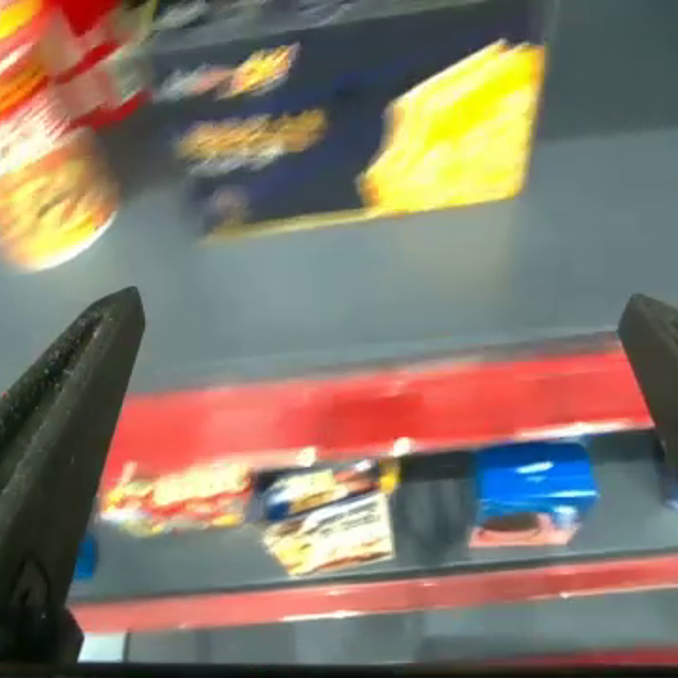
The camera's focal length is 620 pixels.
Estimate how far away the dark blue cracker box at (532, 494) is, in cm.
50.0
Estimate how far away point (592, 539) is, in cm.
59.4
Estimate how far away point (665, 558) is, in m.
0.589
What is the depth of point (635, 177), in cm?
29.7
